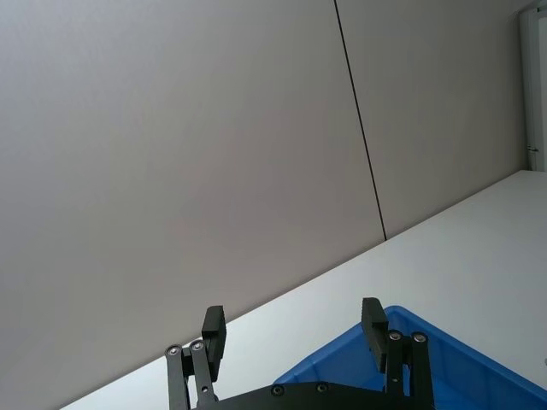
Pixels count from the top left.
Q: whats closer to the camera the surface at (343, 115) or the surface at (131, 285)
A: the surface at (131, 285)
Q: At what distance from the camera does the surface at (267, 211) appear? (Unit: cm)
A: roughly 58cm
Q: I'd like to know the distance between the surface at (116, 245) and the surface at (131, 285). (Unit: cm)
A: roughly 7cm
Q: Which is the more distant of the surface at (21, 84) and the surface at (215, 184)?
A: the surface at (215, 184)
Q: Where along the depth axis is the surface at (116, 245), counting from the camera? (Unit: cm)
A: roughly 49cm
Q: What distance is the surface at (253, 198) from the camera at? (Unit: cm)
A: roughly 56cm
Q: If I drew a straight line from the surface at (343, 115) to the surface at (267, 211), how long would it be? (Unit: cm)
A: roughly 22cm
